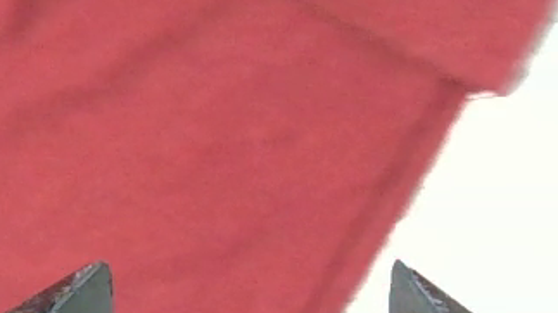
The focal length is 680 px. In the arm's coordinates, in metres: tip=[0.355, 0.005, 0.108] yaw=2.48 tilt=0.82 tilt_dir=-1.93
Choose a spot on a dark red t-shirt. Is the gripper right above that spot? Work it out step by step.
Dark red t-shirt: at (33, 31)
Where the gripper would land: (343, 224)
Gap right in the image ≈ -0.126 m
Gap up in the image ≈ 0.072 m
Image right, in the arm's axes = (cos(yaw), sin(yaw)) = (cos(2.48), sin(2.48)) = (-0.789, 0.614)
Image up, in the arm's axes = (-sin(yaw), cos(yaw)) = (-0.614, -0.789)
Move = gap right · image right + gap up · image up = -0.126 · (-0.789, 0.614) + 0.072 · (-0.614, -0.789) = (0.055, -0.134) m
Target = tip + move = (0.355, 0.005) + (0.055, -0.134) = (0.410, -0.129) m
Length of the move = √(0.055² + (-0.134)²) = 0.145 m
Lined up (within 0.02 m)? 0.145 ≥ 0.02, so no
